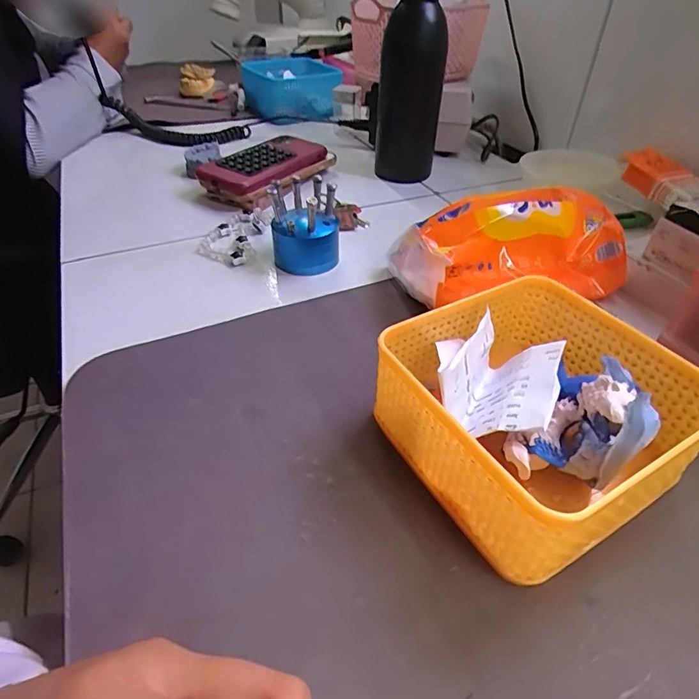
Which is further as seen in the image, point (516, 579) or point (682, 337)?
point (682, 337)

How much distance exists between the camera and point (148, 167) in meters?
0.681

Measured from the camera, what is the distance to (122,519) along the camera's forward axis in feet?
0.780

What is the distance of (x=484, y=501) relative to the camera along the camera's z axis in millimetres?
208

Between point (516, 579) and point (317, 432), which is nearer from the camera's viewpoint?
point (516, 579)

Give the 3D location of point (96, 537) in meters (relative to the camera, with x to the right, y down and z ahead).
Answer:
(-0.123, 0.091, 0.231)

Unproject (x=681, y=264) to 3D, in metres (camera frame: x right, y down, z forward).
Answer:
(0.254, -0.065, 0.364)

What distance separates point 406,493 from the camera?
0.826 ft

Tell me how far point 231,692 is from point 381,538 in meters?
0.113

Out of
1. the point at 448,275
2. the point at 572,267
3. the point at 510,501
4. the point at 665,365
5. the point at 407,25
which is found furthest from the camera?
the point at 407,25

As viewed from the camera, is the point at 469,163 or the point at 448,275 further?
the point at 469,163

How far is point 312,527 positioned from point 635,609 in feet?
0.489

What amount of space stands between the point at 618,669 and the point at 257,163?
1.675ft

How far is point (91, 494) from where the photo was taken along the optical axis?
248 millimetres

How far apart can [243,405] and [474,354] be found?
5.70 inches

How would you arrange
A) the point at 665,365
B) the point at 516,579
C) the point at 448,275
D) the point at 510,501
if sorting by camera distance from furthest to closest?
the point at 448,275 > the point at 665,365 > the point at 516,579 > the point at 510,501

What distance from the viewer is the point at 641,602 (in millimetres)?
211

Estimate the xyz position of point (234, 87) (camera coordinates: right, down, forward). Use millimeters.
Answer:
(-205, -465, 843)

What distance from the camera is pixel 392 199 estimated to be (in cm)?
54.1

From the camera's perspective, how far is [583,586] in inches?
8.48

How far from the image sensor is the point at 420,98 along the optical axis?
51.5 centimetres

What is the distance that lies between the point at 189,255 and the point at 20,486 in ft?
3.246

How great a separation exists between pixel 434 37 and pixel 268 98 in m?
0.354
